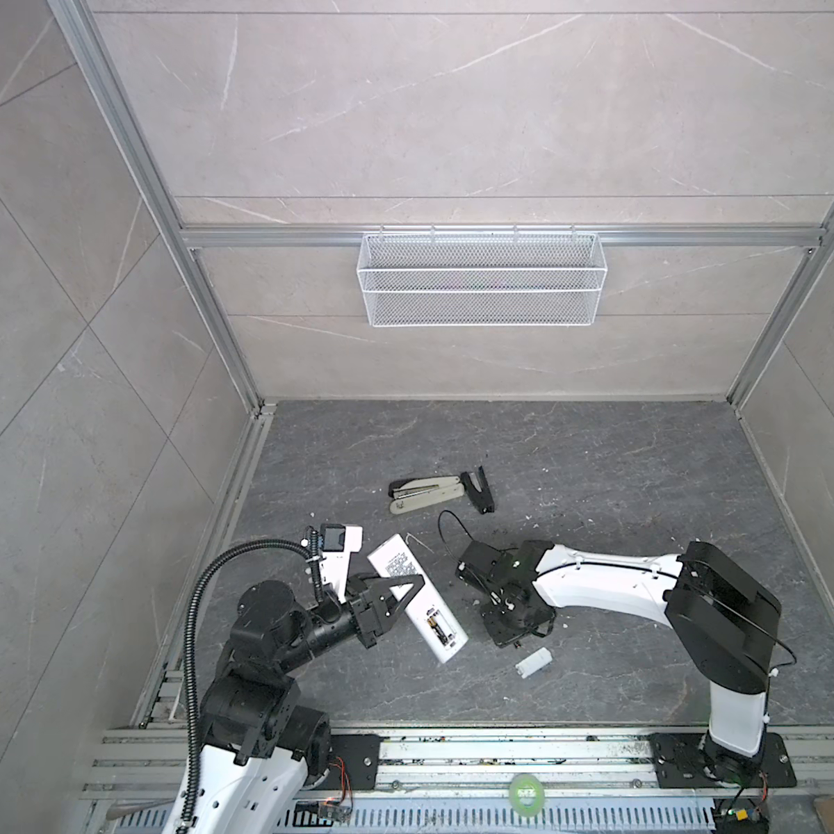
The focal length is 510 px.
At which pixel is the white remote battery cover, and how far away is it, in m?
(536, 661), 0.846 m
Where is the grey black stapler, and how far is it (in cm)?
(409, 493), 103.6 cm
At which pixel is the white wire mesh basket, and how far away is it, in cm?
(401, 286), 89.8 cm
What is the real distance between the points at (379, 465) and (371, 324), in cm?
31.0
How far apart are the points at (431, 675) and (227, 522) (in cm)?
52.8
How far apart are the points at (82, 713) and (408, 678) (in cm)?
47.7
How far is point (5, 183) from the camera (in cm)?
60.1
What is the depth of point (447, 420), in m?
1.19
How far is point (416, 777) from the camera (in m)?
0.74
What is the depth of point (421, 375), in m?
1.20
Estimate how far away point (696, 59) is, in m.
0.74
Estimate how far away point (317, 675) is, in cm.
83.2
